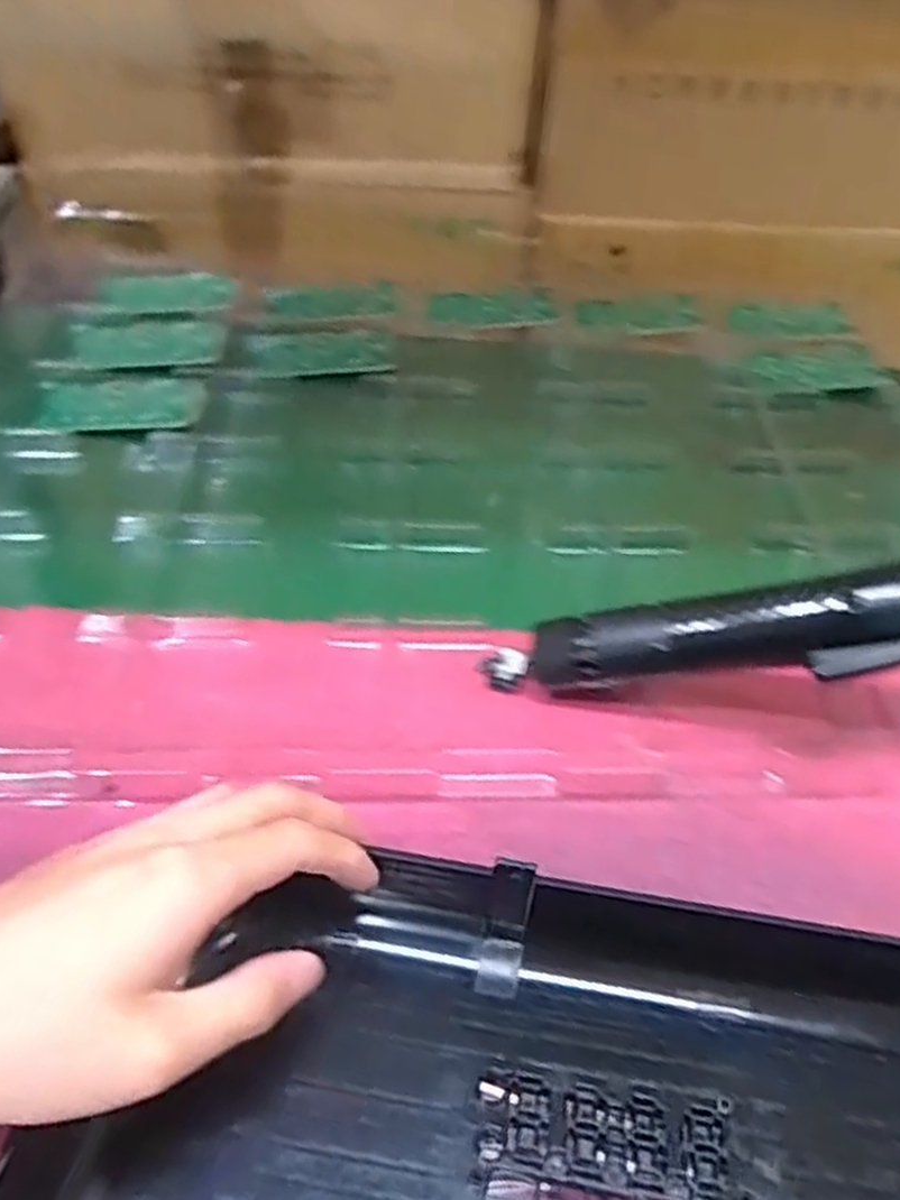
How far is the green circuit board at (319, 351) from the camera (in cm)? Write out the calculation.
Edges: (245, 357), (394, 351)
Actual size ≈ 10.1 cm
Size in pixels = √((394 − 245)² + (357 − 351)²) = 149 px
Focal length ≈ 880 px
Depth = focal length × actual size ÷ size in pixels = 880 × 10.1 ÷ 149 = 59.7 cm
